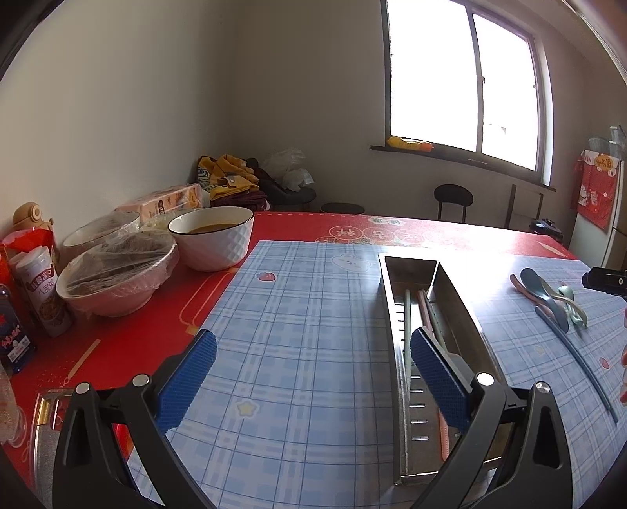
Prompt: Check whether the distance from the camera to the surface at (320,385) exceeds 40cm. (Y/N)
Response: N

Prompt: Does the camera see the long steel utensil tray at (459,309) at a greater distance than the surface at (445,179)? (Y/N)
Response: N

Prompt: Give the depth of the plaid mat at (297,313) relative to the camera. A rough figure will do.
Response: about 27cm

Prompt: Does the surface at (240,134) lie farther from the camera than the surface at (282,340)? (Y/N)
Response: Y

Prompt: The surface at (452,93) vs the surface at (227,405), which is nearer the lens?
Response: the surface at (227,405)

